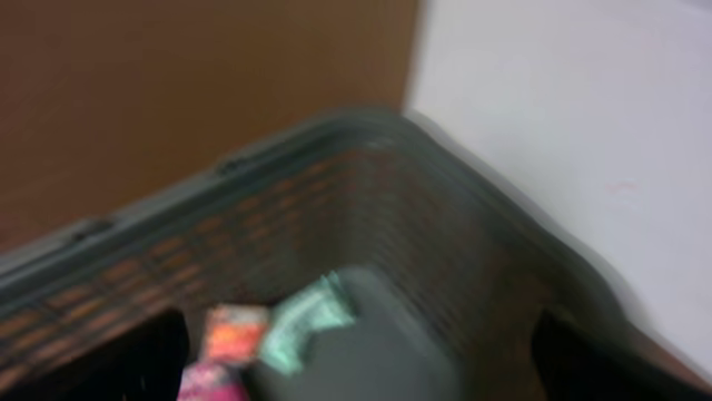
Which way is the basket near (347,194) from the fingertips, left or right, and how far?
left: 0.011m
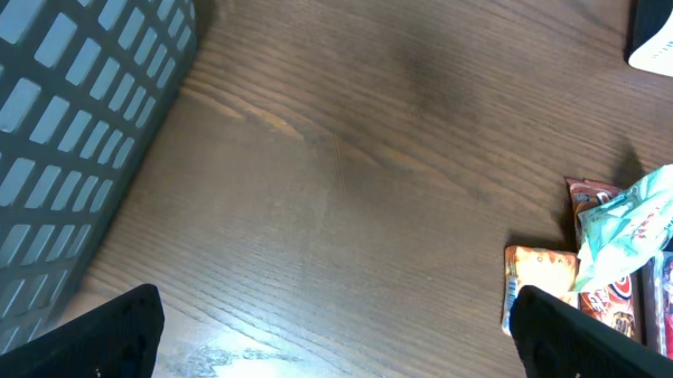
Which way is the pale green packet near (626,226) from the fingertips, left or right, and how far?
right: 0.232m
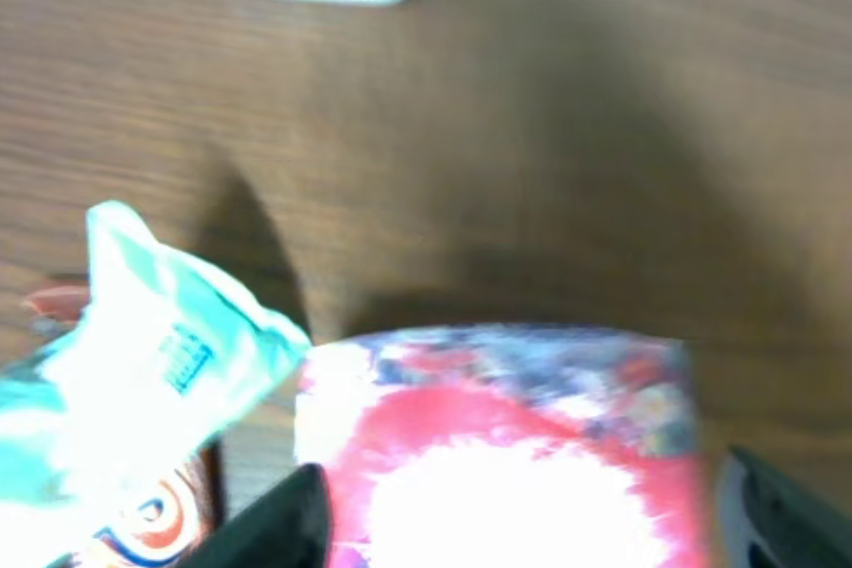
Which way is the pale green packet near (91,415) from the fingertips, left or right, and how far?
left: 0.120m
